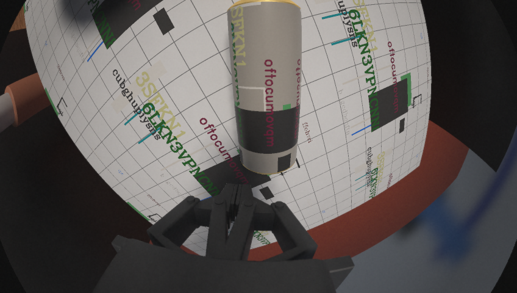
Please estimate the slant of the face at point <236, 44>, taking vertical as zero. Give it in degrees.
37

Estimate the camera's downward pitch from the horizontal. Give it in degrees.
58

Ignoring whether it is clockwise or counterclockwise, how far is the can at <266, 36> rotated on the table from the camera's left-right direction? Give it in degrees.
88

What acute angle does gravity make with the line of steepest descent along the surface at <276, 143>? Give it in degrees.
86

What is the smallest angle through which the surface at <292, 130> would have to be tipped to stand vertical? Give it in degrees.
54

